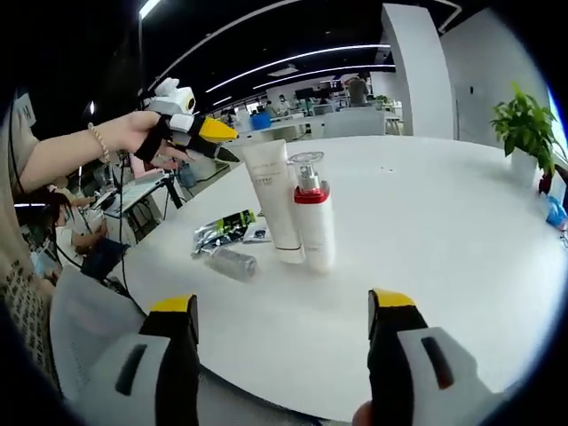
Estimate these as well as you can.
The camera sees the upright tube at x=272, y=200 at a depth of 23 centimeters.
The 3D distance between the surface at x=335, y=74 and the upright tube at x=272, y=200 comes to 577 centimeters.
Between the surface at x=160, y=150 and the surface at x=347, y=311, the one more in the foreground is the surface at x=347, y=311.
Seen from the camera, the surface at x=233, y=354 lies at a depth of 17 centimeters.
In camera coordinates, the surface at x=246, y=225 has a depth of 41 centimeters.
